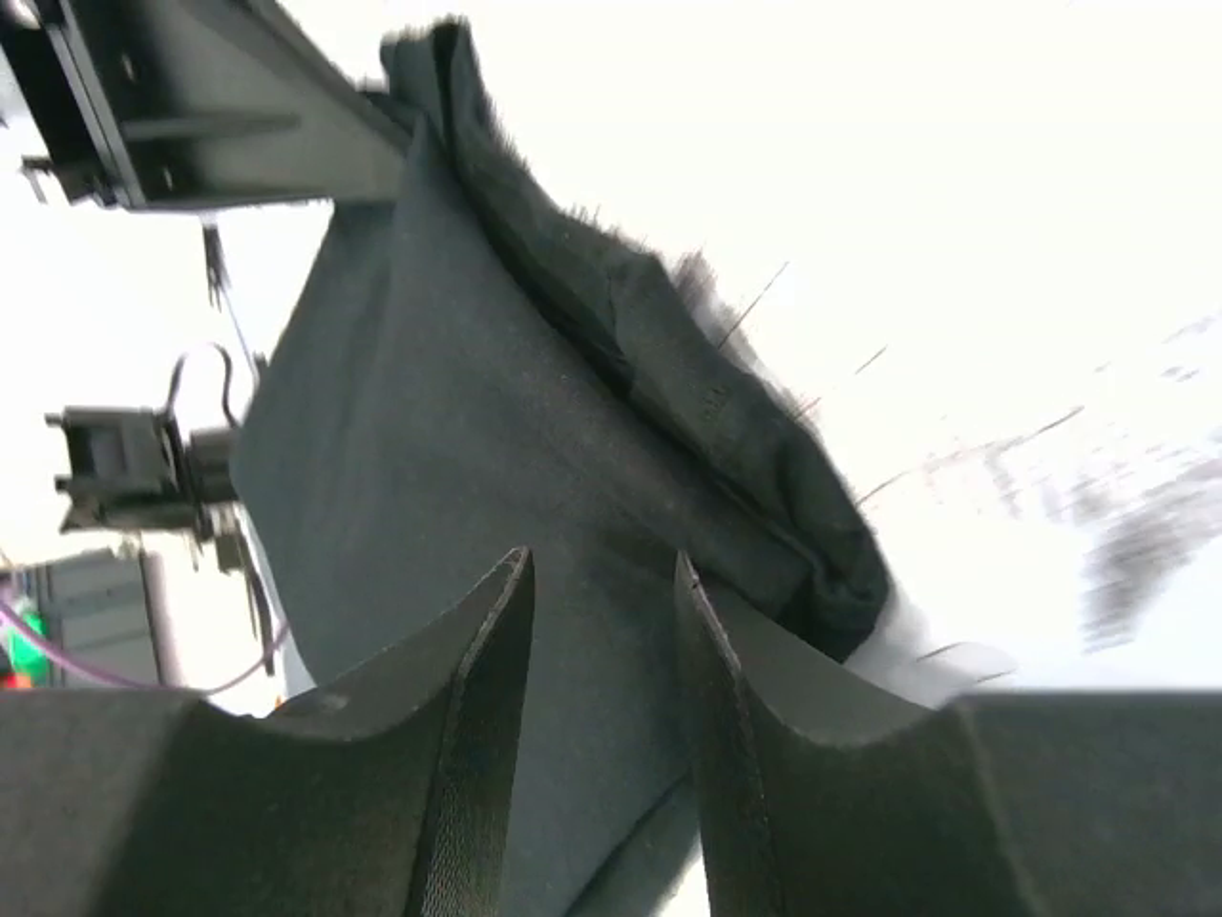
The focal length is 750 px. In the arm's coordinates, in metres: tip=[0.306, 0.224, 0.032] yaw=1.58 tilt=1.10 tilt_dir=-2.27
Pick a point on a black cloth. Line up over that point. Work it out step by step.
Black cloth: pixel (493, 381)
Going straight down, the gripper lands at: (636, 555)
Error right in the picture ~ -0.051 m
Error up in the picture ~ 0.030 m
Picture right, in the arm's axes = (cos(yaw), sin(yaw)) = (cos(1.58), sin(1.58)) = (-0.009, 1.000)
Picture up, in the arm's axes = (-sin(yaw), cos(yaw)) = (-1.000, -0.009)
Move = error right * picture right + error up * picture up = -0.051 * (-0.009, 1.000) + 0.030 * (-1.000, -0.009) = (-0.030, -0.051) m
Target = tip + move = (0.306, 0.224) + (-0.030, -0.051) = (0.276, 0.173) m
Length of the move = sqrt((-0.030)**2 + (-0.051)**2) = 0.059 m
Lined up to begin with (within 0.02 m)? 0.059 >= 0.02, so no
